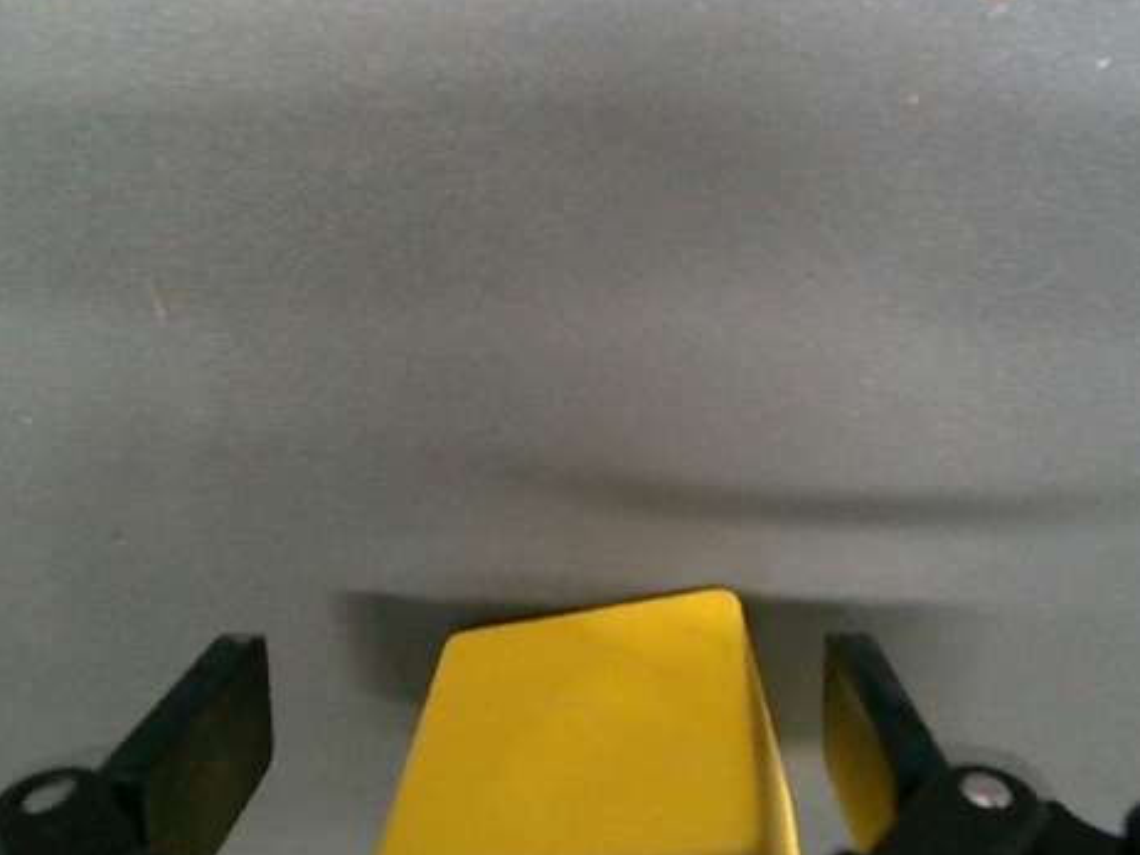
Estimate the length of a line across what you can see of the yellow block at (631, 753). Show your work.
Real span ≈ 5.1 cm
Endpoints: (409, 753), (779, 753)
Span in the image = 779 − 409 = 370 px
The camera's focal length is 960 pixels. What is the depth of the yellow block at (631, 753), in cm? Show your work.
Distance = focal length × real span / span in the image = 960 × 5.1 / 370 = 13.2 cm
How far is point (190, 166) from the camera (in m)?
0.14
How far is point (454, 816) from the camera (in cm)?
12.2
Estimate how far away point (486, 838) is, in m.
0.12
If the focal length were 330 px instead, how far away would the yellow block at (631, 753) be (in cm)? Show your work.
Distance = focal length × real span / span in the image = 330 × 5.1 / 370 = 4.5 cm
